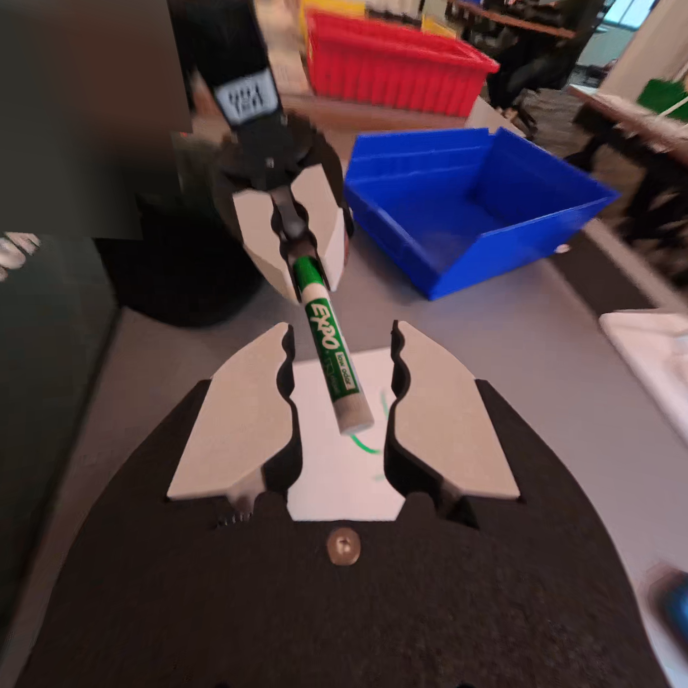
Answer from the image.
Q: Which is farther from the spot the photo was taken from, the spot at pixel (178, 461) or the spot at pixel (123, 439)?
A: The spot at pixel (123, 439) lies farther out.
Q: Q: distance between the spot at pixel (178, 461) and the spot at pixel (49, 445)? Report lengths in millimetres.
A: I'd say 204 mm.
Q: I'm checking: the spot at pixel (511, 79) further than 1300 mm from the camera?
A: Yes.
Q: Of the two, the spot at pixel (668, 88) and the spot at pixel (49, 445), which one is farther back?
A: The spot at pixel (668, 88) is further.
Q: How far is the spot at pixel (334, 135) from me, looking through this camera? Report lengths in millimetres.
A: 582 mm or so.
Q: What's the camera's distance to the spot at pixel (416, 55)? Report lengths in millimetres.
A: Roughly 594 mm.
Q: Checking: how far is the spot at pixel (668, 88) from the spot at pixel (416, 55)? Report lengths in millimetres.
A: Just about 1976 mm.
